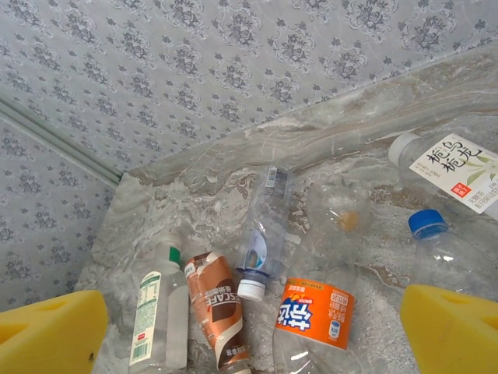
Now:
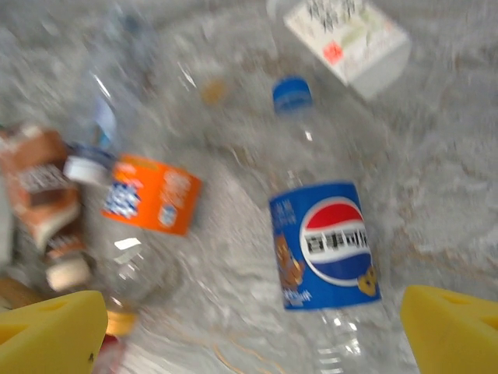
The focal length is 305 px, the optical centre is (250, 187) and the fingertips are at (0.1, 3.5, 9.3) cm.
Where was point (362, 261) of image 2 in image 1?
out of view
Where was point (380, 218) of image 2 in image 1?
out of view
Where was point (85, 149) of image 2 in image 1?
[247, 270]
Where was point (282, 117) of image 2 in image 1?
[420, 241]
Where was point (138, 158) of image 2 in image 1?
[305, 280]
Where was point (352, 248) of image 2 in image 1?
out of view
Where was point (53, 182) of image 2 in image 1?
[227, 299]
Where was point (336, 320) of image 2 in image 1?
out of view
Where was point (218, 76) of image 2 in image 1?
[352, 209]
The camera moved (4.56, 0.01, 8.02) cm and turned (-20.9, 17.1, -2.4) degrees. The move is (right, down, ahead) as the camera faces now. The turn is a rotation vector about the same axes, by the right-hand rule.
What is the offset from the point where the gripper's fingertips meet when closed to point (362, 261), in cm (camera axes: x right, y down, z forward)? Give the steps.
Same point in image 1: out of view, so can't triangulate
Estimated depth ≈ 18.5 cm
Right of the camera = (x - centre x) × depth / focal length = (362 - 250) × 18.5 / 305 = 6.8 cm
Down from the camera = (y - centre y) × depth / focal length = (261 - 187) × 18.5 / 305 = 4.5 cm
From the fingertips = (right, down, depth) - fingertips = (6.8, 4.5, 18.5) - (0.1, 3.5, 9.3) = (6.7, 1.0, 9.2) cm
If I closed now, would that point be between the fingertips? no
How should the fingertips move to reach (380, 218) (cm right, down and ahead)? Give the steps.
Same point in image 1: out of view, so can't triangulate
Estimated depth ≈ 23.2 cm
Right of the camera = (x - centre x) × depth / focal length = (380 - 250) × 23.2 / 305 = 9.9 cm
Down from the camera = (y - centre y) × depth / focal length = (218 - 187) × 23.2 / 305 = 2.4 cm
From the fingertips = (right, down, depth) - fingertips = (9.9, 2.4, 23.2) - (0.1, 3.5, 9.3) = (9.8, -1.1, 13.9) cm
If I closed now, would that point be between the fingertips? no
